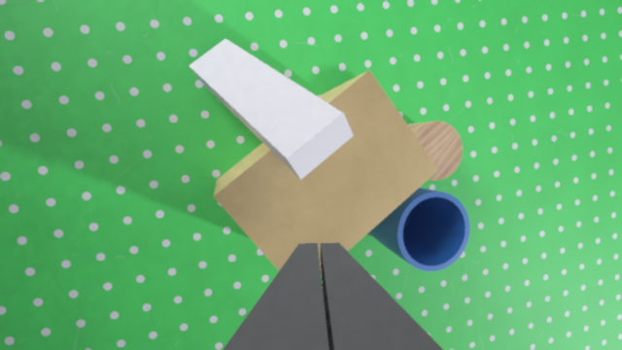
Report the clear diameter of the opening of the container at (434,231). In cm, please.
~5.9 cm
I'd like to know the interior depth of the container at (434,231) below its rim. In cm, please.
~8.4 cm
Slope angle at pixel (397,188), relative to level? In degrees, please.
~0 deg
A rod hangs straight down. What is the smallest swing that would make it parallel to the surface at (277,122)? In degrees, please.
~34 deg
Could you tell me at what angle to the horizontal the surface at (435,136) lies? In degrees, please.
~0 deg
